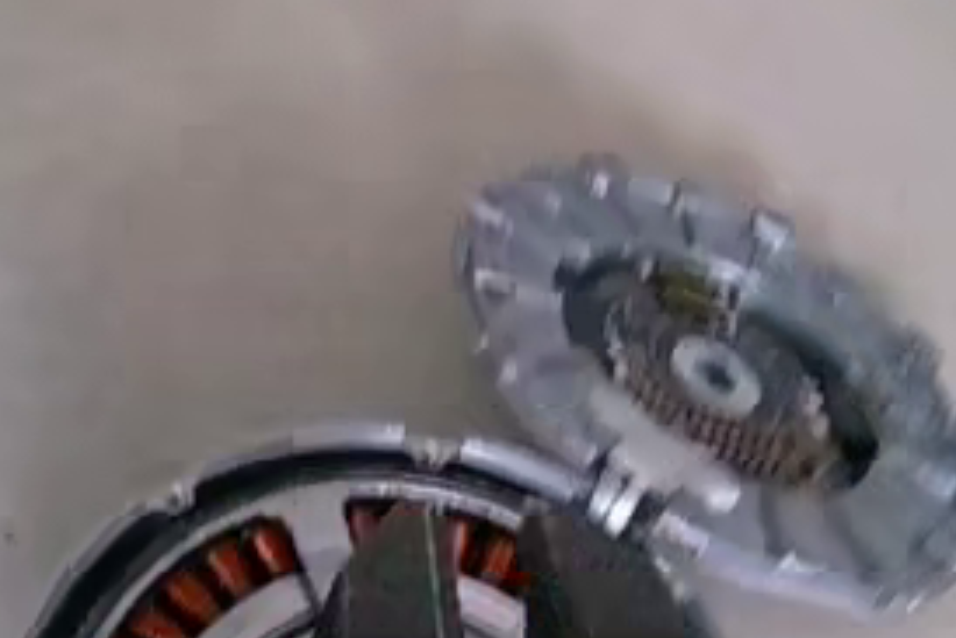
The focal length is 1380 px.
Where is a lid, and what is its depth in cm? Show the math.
Location: (755, 427)
Endpoints: (478, 194), (951, 585)
Apparent size = sqrt((951 - 478)^2 + (585 - 194)^2) = 614 px
Physical size: about 8.9 cm
Depth = focal length * physical size / apparent size = 1380 * 8.9 / 614 = 20.0 cm
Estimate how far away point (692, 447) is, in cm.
18.9
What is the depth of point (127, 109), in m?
0.25
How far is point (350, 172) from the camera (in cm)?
24.6
